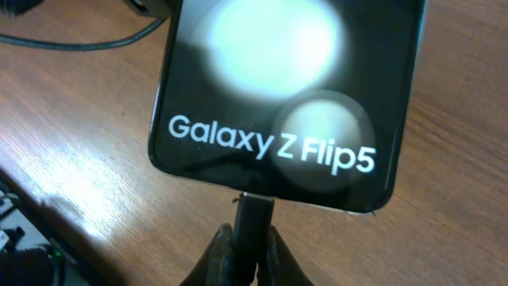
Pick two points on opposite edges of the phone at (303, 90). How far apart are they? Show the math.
Physical size ≈ 6.8 cm
Endpoints: (162, 65), (405, 109)
Apparent size = √((405 − 162)² + (109 − 65)²) = 247 px
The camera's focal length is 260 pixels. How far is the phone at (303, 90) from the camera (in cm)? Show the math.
Depth = focal length × physical size / apparent size = 260 × 6.8 / 247 = 7.2 cm
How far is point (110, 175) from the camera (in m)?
0.33
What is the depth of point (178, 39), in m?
0.07
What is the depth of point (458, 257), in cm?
24.4
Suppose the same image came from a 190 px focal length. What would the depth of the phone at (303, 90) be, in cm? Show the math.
Depth = focal length × physical size / apparent size = 190 × 6.8 / 247 = 5.2 cm
